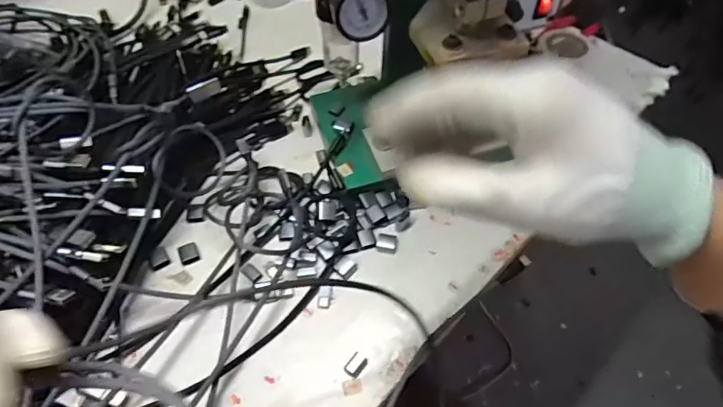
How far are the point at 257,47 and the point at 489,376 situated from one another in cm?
85.8

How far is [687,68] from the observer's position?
34.94 inches

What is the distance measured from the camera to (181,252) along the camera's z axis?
381 millimetres

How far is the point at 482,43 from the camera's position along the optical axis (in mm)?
336

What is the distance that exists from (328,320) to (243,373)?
6.7 centimetres

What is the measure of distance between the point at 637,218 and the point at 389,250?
0.698ft

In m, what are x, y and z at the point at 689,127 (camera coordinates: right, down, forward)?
(0.626, -0.144, 0.934)

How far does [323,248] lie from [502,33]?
203mm

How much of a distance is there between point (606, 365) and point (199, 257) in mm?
991

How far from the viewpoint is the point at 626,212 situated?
7.49 inches

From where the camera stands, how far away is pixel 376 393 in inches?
12.69

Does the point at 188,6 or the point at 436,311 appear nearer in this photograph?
the point at 436,311

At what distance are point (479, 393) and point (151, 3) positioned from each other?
945 mm

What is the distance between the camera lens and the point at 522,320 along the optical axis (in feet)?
3.844

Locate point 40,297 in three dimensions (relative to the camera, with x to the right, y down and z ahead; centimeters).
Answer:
(-18.9, 5.5, 28.8)

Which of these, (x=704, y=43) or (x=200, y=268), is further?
(x=704, y=43)

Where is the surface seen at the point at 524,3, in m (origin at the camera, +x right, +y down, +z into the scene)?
(0.128, -0.158, 0.387)

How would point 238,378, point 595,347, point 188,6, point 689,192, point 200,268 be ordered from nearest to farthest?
point 689,192 < point 238,378 < point 200,268 < point 188,6 < point 595,347

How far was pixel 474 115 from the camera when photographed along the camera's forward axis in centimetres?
19.2

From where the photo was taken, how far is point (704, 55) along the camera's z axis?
2.816 ft

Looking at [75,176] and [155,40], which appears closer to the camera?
[75,176]

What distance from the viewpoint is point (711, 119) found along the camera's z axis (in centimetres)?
90.9

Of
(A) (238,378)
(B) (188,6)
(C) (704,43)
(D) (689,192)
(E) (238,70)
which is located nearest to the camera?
(D) (689,192)
